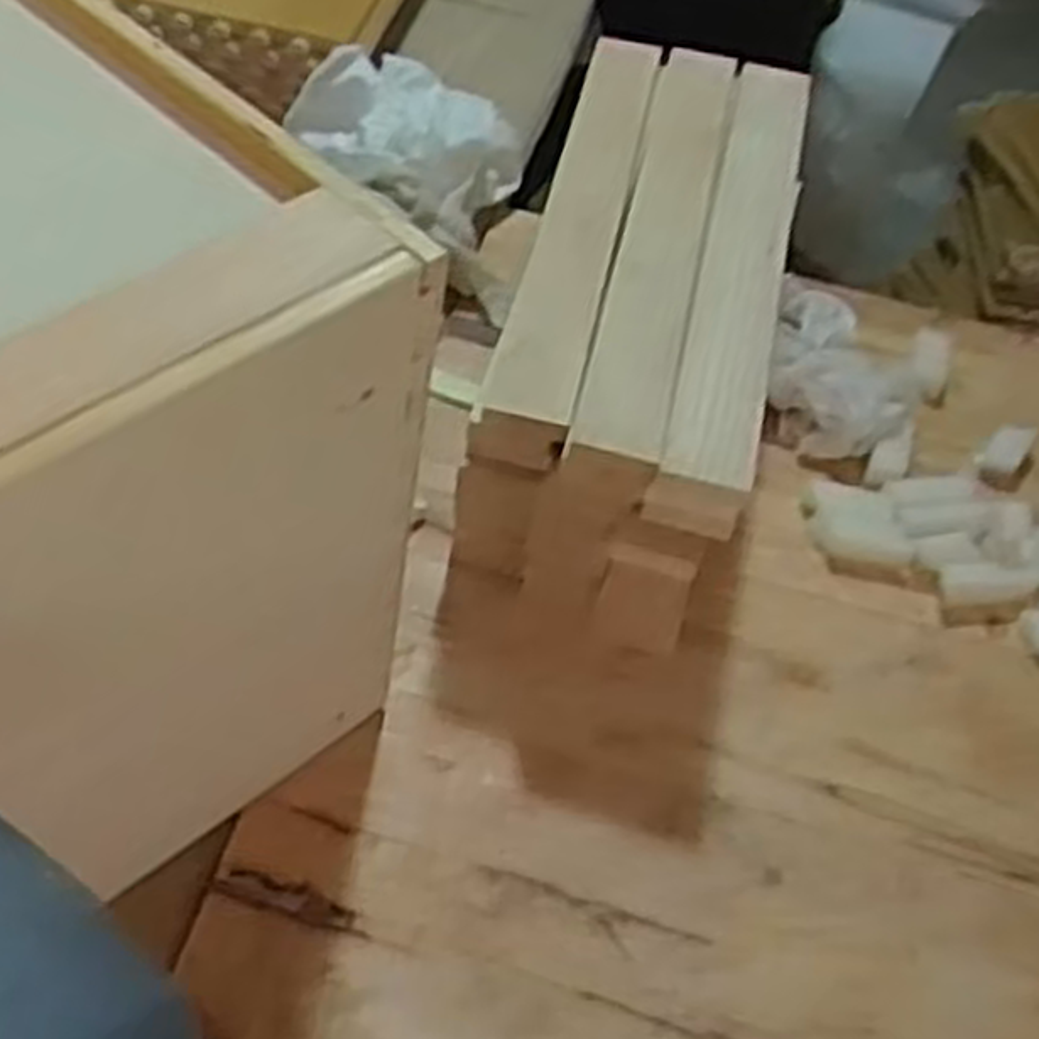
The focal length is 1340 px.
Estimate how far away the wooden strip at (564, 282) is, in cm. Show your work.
Endpoints: (645, 45), (506, 464)
True size ≈ 24.1 cm
Size in pixels = √((645 − 506)² + (464 − 45)²) = 441 px
Distance = focal length × true size / size in pixels = 1340 × 24.1 / 441 = 73.2 cm
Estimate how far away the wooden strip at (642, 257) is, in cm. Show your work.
Endpoints: (709, 55), (613, 452)
True size ≈ 21.8 cm
Size in pixels = √((709 − 613)² + (452 − 55)²) = 408 px
Distance = focal length × true size / size in pixels = 1340 × 21.8 / 408 = 71.6 cm
